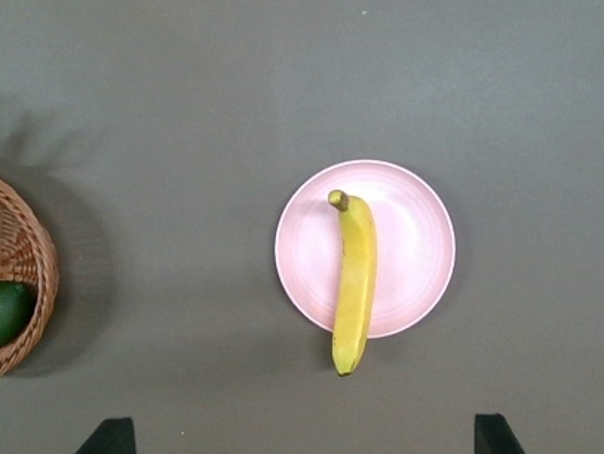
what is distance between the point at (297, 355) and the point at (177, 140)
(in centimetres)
28.1cm
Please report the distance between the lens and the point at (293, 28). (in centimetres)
63.2cm
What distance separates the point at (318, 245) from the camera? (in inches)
25.4in
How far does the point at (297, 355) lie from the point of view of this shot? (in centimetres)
66.7cm
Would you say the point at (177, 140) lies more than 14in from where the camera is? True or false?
true
